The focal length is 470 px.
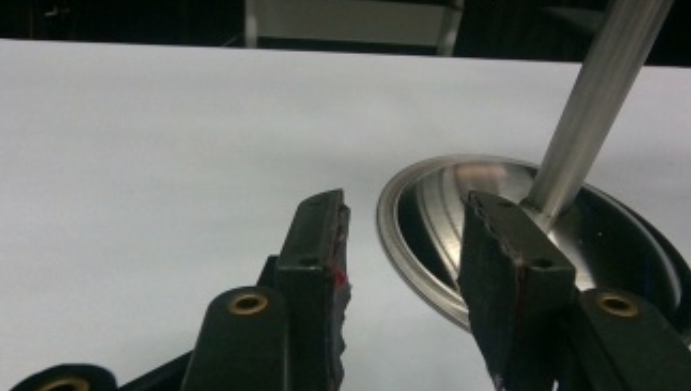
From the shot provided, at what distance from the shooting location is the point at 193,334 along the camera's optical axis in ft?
0.502

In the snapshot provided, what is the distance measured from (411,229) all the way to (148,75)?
217mm

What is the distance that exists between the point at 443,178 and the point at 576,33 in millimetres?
1543

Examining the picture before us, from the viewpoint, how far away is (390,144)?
0.281 metres

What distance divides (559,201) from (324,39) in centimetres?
156.5

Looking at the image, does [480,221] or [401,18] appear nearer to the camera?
[480,221]

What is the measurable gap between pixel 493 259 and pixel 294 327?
0.037 m

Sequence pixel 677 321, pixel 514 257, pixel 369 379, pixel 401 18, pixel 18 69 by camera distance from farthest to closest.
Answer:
1. pixel 401 18
2. pixel 18 69
3. pixel 677 321
4. pixel 369 379
5. pixel 514 257

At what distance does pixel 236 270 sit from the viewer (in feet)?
0.586

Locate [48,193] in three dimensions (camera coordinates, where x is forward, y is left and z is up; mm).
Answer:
(204, 128, 1)

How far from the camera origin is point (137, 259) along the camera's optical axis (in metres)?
0.178

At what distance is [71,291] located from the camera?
16.1 cm

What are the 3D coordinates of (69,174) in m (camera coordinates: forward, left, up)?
(0.217, 0.126, 0.010)

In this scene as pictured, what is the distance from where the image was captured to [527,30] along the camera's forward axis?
194.7 centimetres

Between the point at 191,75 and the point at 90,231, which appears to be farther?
the point at 191,75

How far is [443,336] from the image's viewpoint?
164mm

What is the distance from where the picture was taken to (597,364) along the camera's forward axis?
5.8 centimetres

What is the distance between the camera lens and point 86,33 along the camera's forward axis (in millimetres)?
1655

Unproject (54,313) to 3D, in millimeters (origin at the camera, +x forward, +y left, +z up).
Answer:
(153, 95, -39)

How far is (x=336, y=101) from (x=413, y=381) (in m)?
0.217

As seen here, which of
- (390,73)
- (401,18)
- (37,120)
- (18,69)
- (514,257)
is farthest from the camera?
(401,18)

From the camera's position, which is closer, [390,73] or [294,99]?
[294,99]

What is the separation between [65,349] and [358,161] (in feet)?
0.534
